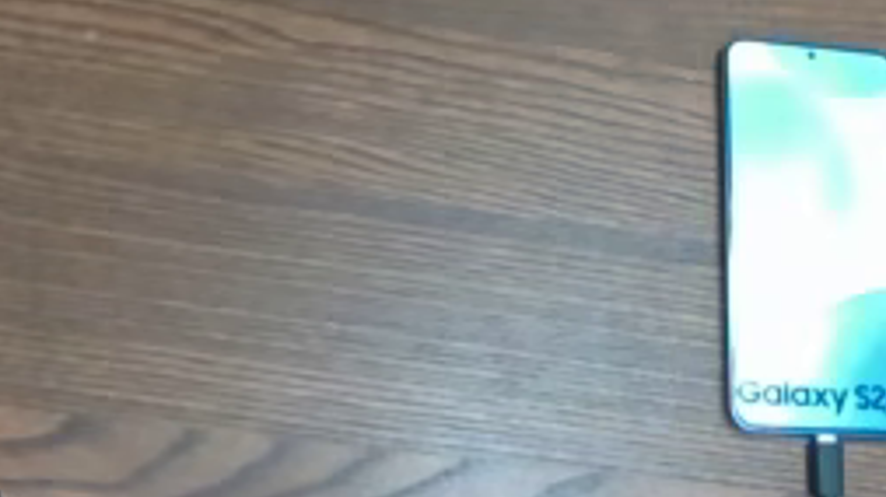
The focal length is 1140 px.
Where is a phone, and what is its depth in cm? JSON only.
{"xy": [824, 365], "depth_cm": 43.2}
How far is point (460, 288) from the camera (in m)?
0.422
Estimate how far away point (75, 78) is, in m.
0.420
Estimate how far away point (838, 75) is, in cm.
47.1
